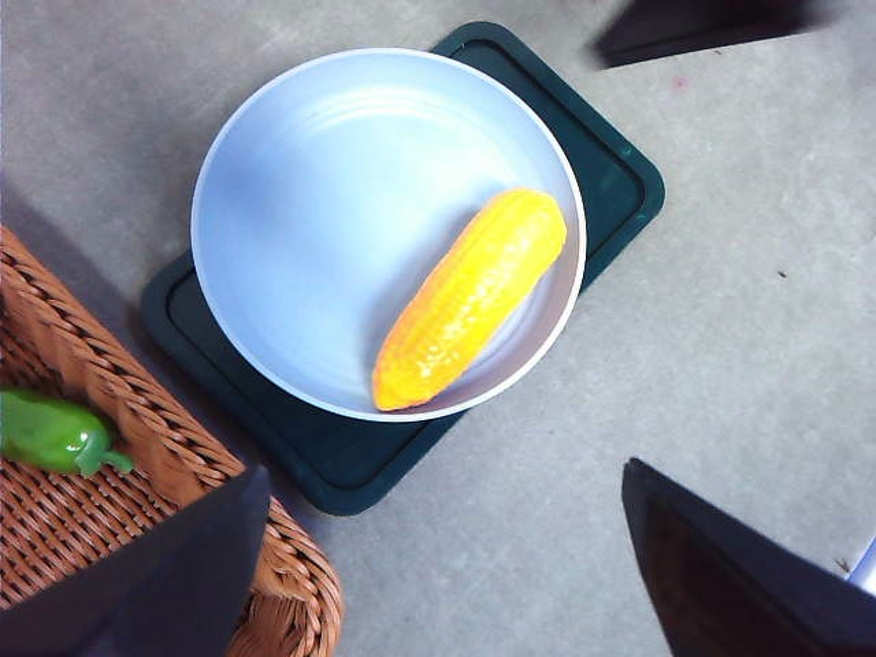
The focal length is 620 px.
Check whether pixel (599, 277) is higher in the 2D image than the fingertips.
yes

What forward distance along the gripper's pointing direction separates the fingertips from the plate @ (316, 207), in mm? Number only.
242

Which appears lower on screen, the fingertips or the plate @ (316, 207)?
the fingertips

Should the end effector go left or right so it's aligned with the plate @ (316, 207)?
left

